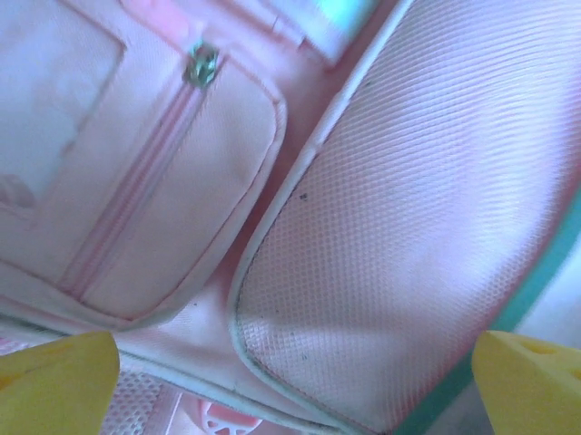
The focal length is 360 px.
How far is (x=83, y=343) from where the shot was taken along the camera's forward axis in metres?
0.082

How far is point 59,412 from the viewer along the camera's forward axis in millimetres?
72

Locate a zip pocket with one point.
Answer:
(154, 199)

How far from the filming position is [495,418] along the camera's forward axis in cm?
8.7

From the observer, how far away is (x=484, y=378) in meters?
0.091

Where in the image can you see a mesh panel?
[408,245]

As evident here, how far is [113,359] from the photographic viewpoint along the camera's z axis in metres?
0.093

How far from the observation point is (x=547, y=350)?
0.079 metres

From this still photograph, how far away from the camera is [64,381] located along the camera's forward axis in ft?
0.240

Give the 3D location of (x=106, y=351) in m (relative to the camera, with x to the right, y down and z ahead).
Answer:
(-0.046, 0.033, 0.089)

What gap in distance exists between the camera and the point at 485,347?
9.0cm

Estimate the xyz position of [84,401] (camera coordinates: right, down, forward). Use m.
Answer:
(-0.046, 0.041, 0.081)
